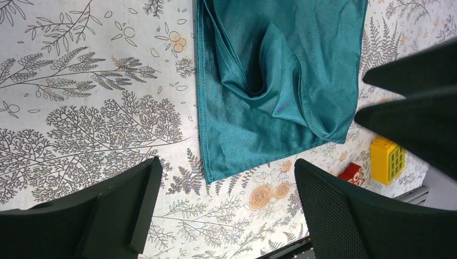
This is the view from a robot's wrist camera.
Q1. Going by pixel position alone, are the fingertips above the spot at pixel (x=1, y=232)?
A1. Yes.

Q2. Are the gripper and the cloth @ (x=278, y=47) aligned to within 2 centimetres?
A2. No.

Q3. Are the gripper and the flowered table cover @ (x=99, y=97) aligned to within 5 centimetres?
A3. No.

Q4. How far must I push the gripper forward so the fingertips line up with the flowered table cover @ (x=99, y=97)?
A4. Still 5.9 centimetres.

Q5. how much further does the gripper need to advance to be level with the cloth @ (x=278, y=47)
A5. That'd be 14.5 centimetres.

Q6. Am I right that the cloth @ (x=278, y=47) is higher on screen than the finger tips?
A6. Yes.

